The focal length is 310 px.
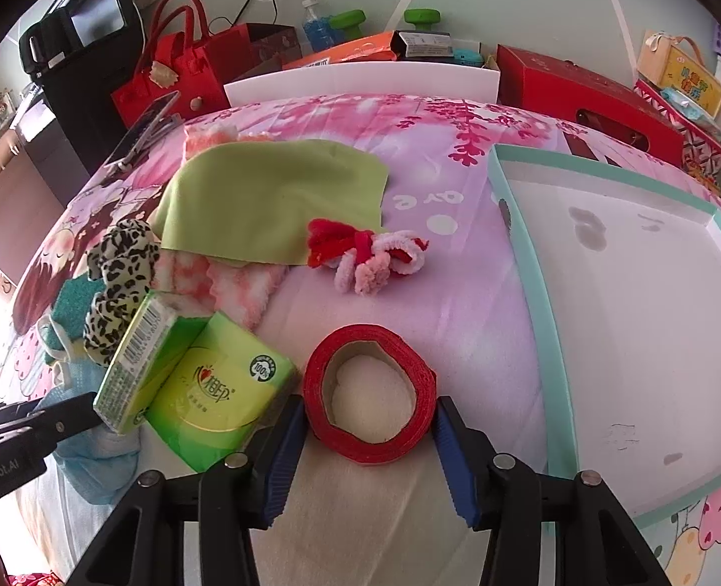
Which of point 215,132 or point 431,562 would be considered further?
point 215,132

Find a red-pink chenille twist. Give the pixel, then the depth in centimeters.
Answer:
(366,259), 14.5 centimeters

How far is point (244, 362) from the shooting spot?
0.115m

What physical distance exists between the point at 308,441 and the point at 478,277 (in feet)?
0.381

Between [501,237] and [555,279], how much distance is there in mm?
41

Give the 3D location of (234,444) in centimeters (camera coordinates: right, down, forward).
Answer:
(-5.0, 5.8, 10.2)

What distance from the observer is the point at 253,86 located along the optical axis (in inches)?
14.79

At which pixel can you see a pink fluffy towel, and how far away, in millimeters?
(226, 279), 153 millimeters

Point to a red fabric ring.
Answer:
(371,404)

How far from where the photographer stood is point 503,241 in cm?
16.8

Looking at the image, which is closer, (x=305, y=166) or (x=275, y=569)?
(x=275, y=569)

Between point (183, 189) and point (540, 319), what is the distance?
0.178m

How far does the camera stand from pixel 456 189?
0.654 feet

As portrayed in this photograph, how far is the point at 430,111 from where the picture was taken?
0.279m

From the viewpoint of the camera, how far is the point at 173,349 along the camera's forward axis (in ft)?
0.352

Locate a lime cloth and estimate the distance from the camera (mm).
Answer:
(271, 204), 163 mm

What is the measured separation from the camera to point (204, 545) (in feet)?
0.135

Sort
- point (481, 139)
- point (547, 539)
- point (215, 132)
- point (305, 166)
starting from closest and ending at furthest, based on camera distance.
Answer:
point (547, 539)
point (215, 132)
point (305, 166)
point (481, 139)

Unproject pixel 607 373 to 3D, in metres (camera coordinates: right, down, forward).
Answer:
(0.123, 0.037, 0.112)

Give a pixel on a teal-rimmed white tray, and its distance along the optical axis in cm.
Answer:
(531, 279), 13.1 cm

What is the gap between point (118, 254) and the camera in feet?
0.400

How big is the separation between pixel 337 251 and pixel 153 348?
9.5cm
